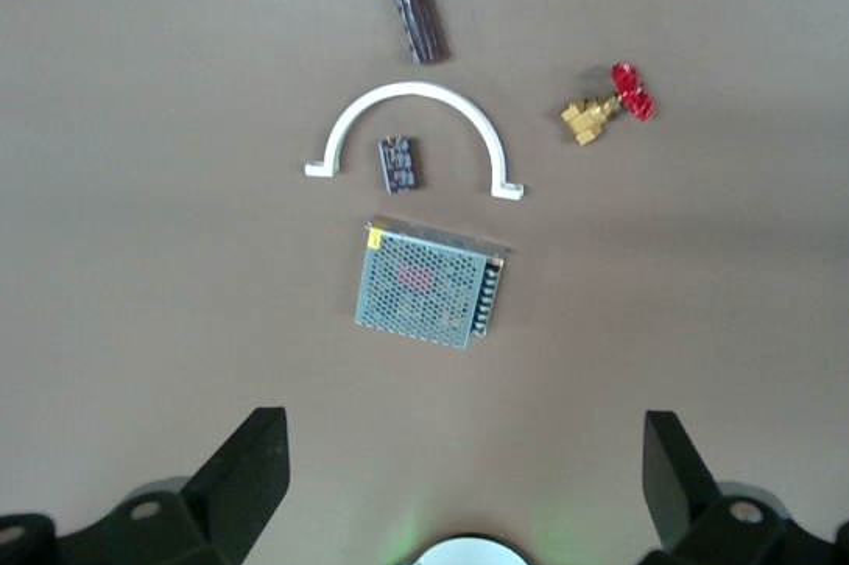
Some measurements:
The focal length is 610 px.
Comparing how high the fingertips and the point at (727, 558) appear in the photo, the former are higher.
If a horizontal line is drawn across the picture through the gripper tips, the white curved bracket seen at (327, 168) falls above it.
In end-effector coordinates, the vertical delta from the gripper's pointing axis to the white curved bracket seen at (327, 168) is 70 millimeters up.
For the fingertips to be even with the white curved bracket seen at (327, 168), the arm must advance 389 millimeters.
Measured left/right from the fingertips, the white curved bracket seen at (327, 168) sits 149 millimeters left.
